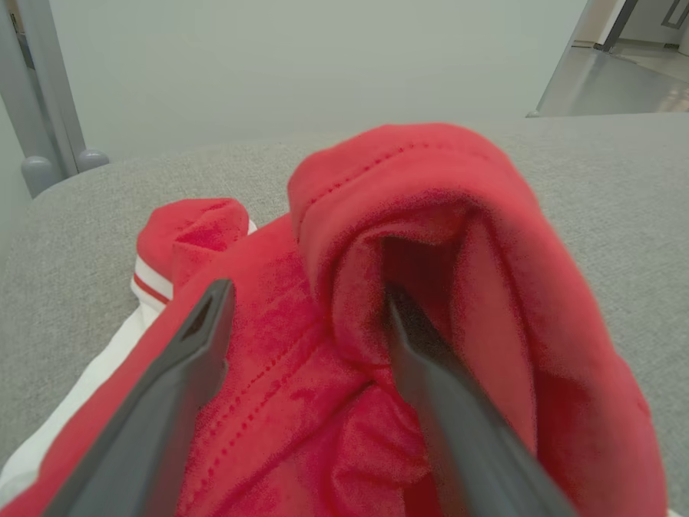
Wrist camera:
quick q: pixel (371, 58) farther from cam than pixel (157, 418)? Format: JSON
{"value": true}

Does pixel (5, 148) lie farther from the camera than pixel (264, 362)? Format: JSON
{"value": true}

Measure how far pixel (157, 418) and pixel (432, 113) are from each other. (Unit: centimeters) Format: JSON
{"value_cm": 84.7}

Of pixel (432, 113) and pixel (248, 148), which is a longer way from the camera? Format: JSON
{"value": "pixel (432, 113)"}

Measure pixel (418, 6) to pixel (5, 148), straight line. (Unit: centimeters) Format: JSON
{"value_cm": 66.5}

